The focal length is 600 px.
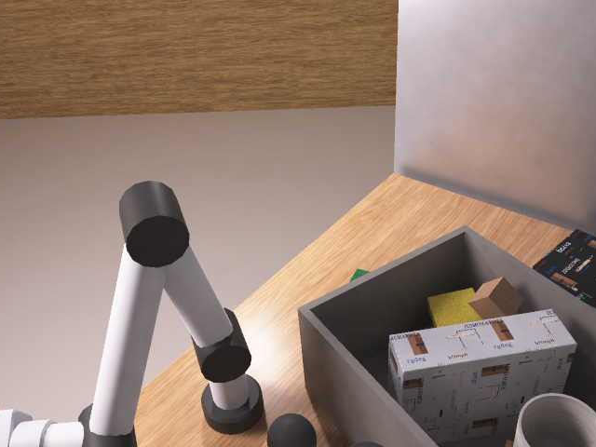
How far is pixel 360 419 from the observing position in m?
0.75

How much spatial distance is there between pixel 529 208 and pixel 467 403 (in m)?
0.57

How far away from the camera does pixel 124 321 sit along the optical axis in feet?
2.16

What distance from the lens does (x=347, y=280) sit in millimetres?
1089

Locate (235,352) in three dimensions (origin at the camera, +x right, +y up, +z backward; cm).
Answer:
(-8.0, -16.5, -76.1)

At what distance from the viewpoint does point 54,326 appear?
7.376 feet

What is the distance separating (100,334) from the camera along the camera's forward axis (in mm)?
2198

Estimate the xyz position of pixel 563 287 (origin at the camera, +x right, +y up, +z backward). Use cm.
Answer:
(44.3, -10.7, -102.4)

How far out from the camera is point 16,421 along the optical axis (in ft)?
2.38

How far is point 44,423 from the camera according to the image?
721mm

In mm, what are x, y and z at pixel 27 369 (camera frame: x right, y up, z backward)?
(-964, -520, -2086)

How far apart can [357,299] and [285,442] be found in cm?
21.5

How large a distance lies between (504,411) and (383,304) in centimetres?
21.0

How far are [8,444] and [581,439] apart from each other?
2.223 feet

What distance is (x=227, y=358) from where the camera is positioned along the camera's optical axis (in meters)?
0.76

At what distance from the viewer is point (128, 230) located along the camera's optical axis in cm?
61.3
